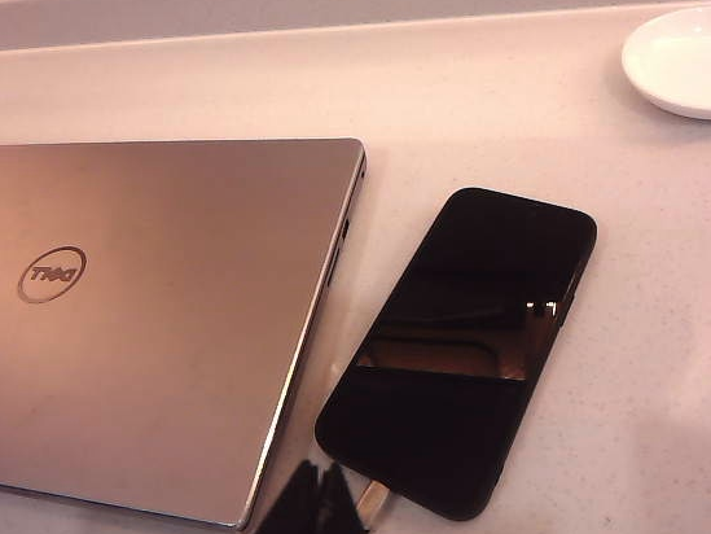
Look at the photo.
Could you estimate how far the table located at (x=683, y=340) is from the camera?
About 25.6 cm
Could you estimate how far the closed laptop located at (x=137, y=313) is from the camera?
About 30.9 cm
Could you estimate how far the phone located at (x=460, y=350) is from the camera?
About 26.4 cm
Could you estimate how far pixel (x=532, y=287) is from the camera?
About 27.6 cm
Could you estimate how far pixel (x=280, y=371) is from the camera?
About 26.6 cm
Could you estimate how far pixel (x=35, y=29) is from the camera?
About 56.4 cm
